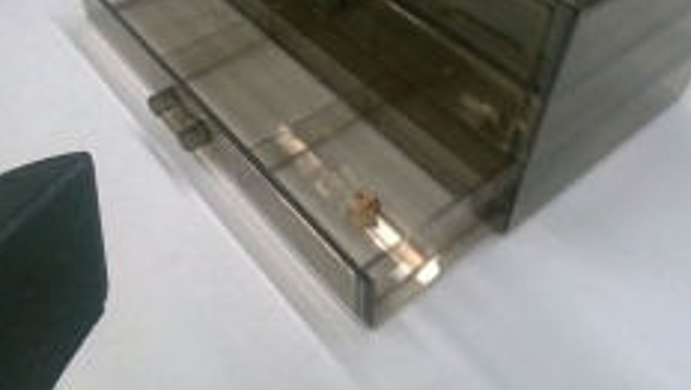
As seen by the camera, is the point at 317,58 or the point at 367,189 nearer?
the point at 367,189

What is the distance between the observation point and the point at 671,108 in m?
0.303

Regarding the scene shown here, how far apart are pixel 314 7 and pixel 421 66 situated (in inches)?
2.34

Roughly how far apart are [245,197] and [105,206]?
5.4 cm

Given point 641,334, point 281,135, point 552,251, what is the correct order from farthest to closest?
point 281,135 → point 552,251 → point 641,334

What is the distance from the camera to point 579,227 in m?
0.257

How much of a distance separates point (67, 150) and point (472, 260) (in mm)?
173

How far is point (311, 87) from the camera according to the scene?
0.298 meters

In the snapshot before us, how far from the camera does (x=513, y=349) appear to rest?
0.224 meters

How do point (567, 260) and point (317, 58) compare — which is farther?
point (317, 58)

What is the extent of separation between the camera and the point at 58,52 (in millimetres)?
314

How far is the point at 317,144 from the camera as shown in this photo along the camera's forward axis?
0.276 m

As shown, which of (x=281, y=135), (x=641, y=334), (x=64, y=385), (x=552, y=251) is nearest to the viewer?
(x=64, y=385)

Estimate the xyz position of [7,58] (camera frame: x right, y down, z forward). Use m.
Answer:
(-0.165, -0.067, 0.310)

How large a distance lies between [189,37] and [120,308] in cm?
15.1

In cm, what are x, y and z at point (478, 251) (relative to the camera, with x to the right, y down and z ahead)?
(5.0, 2.1, 24.8)

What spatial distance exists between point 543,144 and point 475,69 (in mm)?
34

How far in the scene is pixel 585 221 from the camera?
25.9 centimetres

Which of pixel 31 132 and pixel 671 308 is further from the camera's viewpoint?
pixel 31 132

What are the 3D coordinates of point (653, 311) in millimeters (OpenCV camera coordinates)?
(110, 41, 235)

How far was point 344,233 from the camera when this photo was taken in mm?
249

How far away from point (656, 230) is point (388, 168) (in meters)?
0.109

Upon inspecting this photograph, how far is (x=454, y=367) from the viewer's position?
219 millimetres
